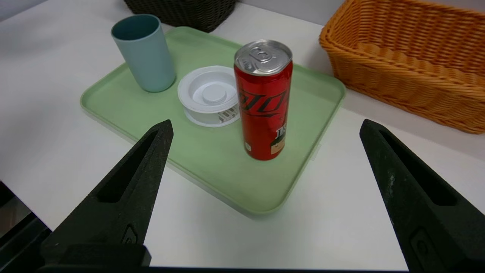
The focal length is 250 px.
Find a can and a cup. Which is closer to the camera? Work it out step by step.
Can: at (263, 63), depth ~ 22.9 cm
Cup: at (157, 75), depth ~ 39.5 cm
Comparison: 22.9 < 39.5
Closer to the camera: can
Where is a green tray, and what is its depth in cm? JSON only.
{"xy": [253, 182], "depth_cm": 31.9}
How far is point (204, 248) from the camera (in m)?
0.276
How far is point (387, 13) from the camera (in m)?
0.427
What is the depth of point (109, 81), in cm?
44.4
